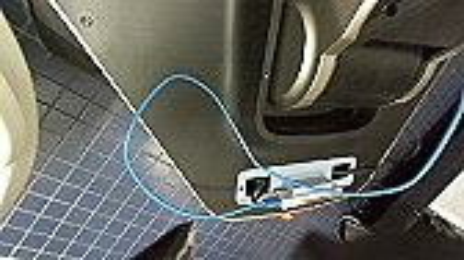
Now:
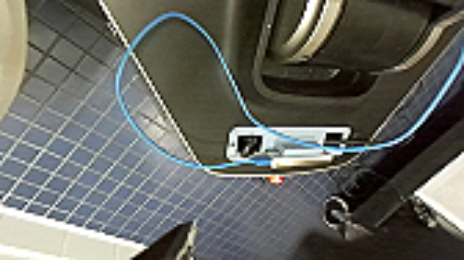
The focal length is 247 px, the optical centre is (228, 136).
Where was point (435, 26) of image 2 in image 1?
[429, 62]
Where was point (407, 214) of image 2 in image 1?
[423, 228]
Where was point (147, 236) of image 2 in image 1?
out of view
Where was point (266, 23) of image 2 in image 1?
[264, 73]
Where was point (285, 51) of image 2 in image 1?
[286, 99]
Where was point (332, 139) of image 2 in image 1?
[340, 170]
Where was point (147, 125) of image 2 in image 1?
[152, 164]
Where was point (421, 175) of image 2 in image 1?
[433, 188]
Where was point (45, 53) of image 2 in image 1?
[50, 106]
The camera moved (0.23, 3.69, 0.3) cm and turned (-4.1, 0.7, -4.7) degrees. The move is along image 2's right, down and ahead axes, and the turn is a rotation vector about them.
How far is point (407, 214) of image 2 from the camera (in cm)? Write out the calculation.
Match in image 1: (423, 228)
Lens distortion: small
Without the rotation = (423, 228) rotated by (4.1, -0.7, 4.7) degrees = (406, 222)
Parallax in y = 222 - 214 = 8 px, too small to triangulate
Depth ~ 99.4 cm
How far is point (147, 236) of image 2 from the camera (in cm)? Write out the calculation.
Match in image 1: out of view, so can't triangulate
Depth ~ 80.3 cm
